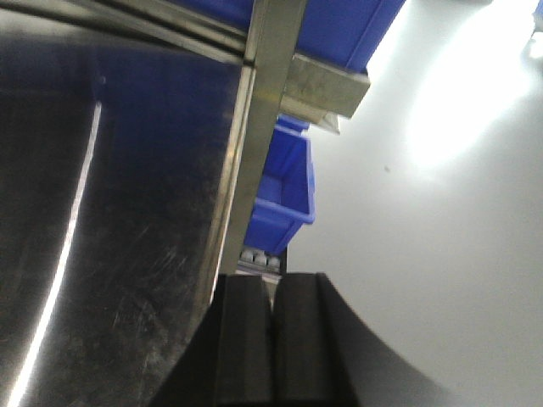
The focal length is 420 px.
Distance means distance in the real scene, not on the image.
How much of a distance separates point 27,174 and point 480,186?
2.008 m

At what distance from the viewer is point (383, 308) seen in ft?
4.238

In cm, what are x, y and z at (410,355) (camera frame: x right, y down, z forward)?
(38.6, 46.2, 117.4)

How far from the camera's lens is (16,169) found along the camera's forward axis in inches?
13.74

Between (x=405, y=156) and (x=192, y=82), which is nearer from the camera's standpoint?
(x=192, y=82)

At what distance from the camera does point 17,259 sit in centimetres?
28.6

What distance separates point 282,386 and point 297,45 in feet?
1.698

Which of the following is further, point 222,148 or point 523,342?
point 523,342

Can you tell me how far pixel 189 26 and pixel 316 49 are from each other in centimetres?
16.4

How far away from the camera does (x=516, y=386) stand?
126.5 centimetres

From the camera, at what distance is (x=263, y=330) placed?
8.9 centimetres

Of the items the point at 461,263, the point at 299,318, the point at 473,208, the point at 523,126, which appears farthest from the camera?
the point at 523,126

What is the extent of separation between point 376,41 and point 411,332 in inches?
37.24

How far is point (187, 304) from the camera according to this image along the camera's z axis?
0.290 meters

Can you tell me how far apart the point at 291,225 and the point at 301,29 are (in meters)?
0.590

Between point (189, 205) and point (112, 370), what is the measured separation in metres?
0.142

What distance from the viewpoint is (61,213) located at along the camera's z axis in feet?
1.056

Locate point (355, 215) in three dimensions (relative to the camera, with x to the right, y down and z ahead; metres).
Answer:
(0.323, 0.099, 1.598)

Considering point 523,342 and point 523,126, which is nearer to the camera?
point 523,342

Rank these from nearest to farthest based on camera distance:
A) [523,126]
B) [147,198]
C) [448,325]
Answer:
[147,198]
[448,325]
[523,126]

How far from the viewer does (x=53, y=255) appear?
0.292m

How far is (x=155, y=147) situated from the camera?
403 mm

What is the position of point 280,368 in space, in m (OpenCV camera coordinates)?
(0.002, 0.034, 0.080)
